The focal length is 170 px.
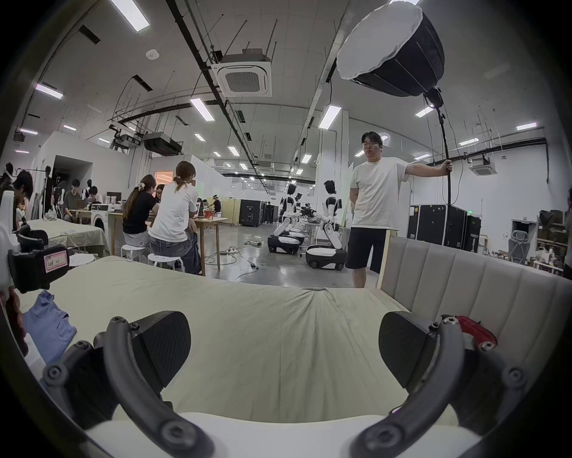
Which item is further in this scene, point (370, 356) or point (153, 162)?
point (153, 162)

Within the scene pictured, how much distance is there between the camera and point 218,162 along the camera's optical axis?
24.812 feet

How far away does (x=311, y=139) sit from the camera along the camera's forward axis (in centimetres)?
642.6

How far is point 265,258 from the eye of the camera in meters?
3.11

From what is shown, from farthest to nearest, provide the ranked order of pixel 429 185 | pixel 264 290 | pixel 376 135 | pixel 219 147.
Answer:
pixel 219 147 → pixel 429 185 → pixel 376 135 → pixel 264 290

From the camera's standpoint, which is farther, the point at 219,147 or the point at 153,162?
the point at 219,147

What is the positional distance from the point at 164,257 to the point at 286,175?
778.3 centimetres

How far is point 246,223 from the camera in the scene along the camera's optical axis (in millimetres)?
7690

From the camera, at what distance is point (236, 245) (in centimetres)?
390.2

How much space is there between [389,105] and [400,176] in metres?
5.09

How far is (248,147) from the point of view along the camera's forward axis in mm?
7771

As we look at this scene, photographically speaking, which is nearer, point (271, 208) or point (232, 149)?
point (232, 149)

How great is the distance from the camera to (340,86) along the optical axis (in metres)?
3.66

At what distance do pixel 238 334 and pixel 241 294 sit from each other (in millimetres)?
295

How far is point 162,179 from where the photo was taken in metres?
5.68

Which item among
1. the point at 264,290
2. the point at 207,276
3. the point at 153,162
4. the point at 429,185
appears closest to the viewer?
the point at 264,290

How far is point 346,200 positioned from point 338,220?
46.1cm

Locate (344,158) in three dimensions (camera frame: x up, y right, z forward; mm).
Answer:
(2505, 2074, 5452)

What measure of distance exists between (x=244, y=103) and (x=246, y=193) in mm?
4027

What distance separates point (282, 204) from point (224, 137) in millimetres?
5315

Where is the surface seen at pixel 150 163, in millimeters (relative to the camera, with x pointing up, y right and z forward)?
(2898, -5984, 5504)

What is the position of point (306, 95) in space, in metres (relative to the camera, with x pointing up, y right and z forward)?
(4.378, 0.669, 4.429)

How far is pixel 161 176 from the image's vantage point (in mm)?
5660
